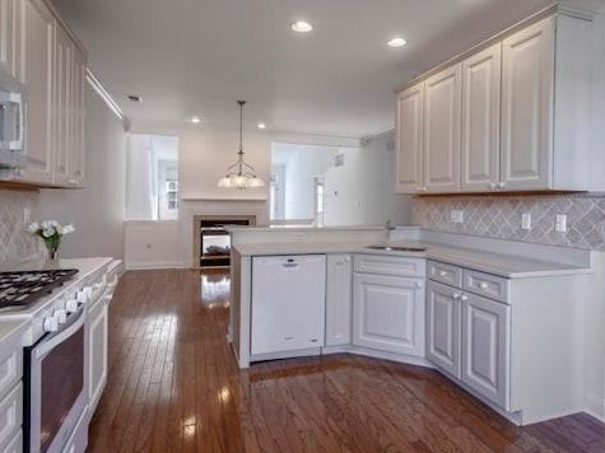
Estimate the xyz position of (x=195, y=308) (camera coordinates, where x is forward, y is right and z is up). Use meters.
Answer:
(4.98, -1.23, -0.95)

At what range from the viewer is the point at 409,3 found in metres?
2.71

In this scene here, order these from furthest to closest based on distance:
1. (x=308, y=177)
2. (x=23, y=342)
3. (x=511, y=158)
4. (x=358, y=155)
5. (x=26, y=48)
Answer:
(x=308, y=177), (x=358, y=155), (x=511, y=158), (x=26, y=48), (x=23, y=342)

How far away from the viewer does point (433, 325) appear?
9.75 ft

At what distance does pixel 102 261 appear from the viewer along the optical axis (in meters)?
2.67

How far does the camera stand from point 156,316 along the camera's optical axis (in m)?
4.66

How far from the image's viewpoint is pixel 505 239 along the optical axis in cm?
302

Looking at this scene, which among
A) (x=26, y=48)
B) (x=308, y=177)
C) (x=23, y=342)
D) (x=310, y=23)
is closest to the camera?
(x=23, y=342)

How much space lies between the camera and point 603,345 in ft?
7.59

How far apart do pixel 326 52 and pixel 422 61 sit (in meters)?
0.91

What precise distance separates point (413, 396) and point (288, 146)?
31.7 ft

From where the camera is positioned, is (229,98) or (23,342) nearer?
(23,342)

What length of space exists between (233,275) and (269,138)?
4.87 m

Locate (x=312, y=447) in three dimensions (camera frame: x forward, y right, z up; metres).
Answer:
(2.13, 0.05, -1.12)

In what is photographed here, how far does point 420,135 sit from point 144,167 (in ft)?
19.8

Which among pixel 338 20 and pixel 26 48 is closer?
pixel 26 48

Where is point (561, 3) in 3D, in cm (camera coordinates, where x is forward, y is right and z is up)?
(239, 151, 131)

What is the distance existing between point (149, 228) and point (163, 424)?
5.77 meters

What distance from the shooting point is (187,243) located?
7800 millimetres

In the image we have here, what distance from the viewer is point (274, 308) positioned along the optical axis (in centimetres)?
320

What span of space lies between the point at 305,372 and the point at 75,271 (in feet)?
5.56

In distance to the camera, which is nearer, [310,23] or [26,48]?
[26,48]

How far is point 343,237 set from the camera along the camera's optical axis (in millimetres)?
3896
